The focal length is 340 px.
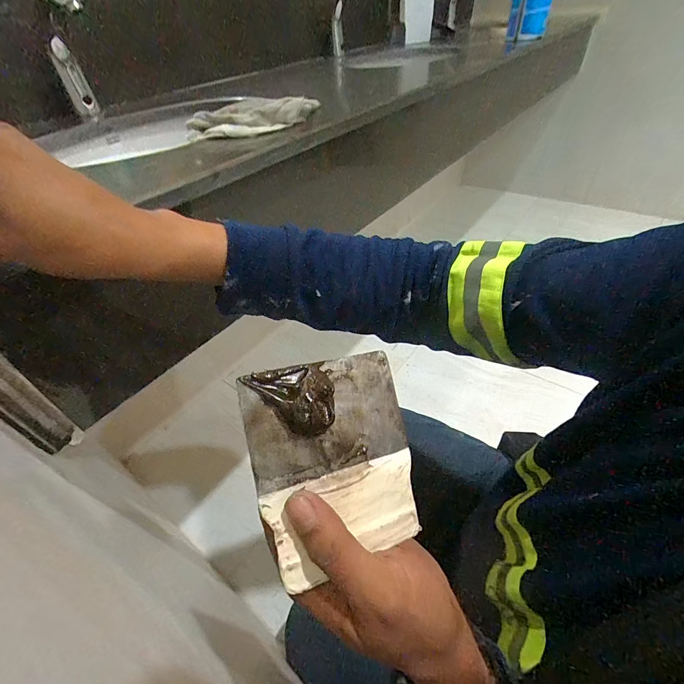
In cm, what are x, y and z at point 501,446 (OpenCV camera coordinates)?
(29.1, 19.1, 62.6)

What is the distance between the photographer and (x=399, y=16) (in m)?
1.148

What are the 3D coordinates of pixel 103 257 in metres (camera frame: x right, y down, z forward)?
(-0.152, -0.054, 0.219)

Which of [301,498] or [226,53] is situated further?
[226,53]

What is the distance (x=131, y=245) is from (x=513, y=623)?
42.2 centimetres

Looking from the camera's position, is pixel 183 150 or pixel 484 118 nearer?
pixel 183 150

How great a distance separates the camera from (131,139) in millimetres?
674

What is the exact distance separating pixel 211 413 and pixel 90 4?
1.032 meters

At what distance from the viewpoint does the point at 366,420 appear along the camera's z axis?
0.643 feet

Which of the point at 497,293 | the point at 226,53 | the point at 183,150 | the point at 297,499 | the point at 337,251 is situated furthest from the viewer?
the point at 226,53

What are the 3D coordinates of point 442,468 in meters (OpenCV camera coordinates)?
(0.152, 0.191, 0.519)

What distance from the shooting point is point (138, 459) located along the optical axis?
1090 millimetres

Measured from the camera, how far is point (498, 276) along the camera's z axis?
0.263 metres

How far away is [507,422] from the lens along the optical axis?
40.28 inches

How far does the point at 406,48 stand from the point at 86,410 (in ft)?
5.123

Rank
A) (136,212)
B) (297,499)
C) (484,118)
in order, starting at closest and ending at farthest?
(297,499) < (136,212) < (484,118)

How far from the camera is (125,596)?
0.732 ft

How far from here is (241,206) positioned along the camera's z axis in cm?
41.3

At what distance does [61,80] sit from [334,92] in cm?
81.9

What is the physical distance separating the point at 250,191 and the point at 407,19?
48.53 inches

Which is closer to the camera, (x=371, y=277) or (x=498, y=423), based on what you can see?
(x=371, y=277)

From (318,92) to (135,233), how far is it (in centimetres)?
127.4

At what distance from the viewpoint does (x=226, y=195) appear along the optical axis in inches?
15.57
